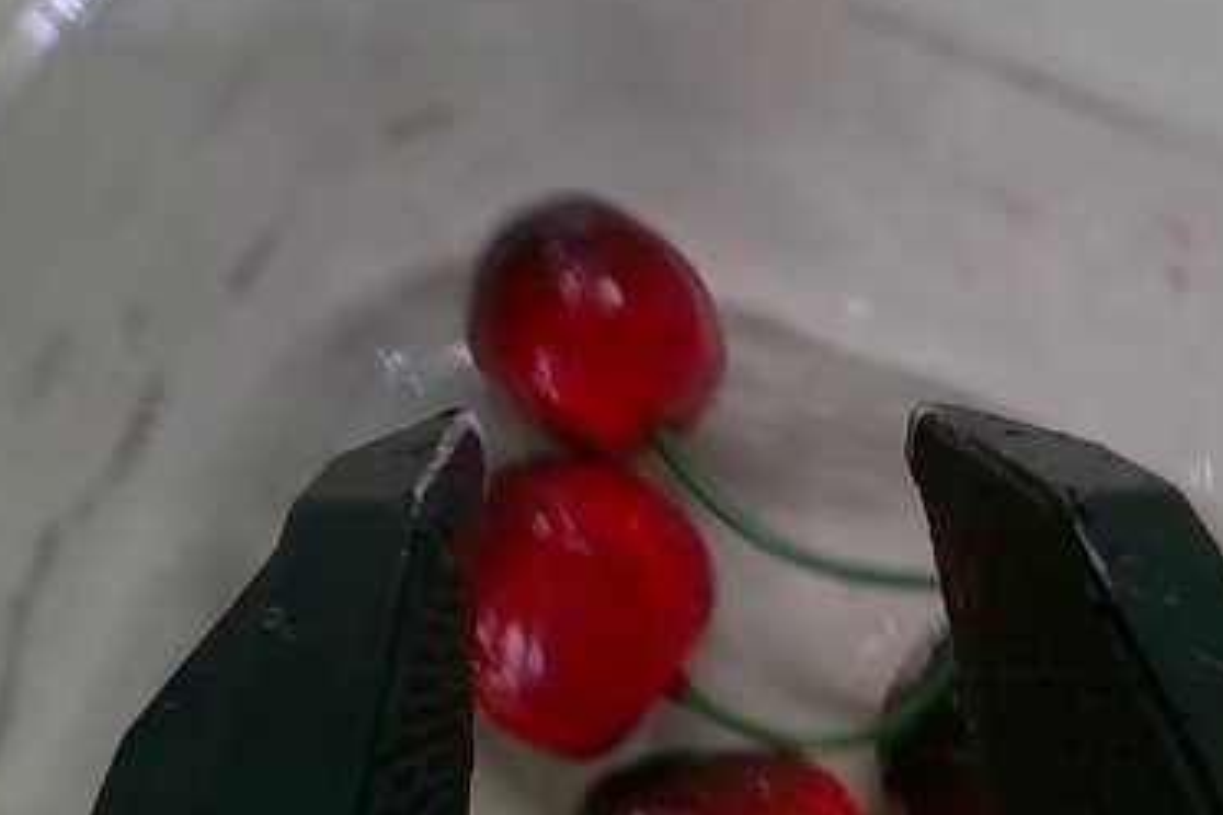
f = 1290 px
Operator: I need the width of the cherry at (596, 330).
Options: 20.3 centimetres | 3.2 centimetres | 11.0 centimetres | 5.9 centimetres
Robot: 3.2 centimetres
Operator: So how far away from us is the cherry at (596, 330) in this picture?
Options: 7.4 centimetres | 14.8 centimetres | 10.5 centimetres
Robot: 14.8 centimetres
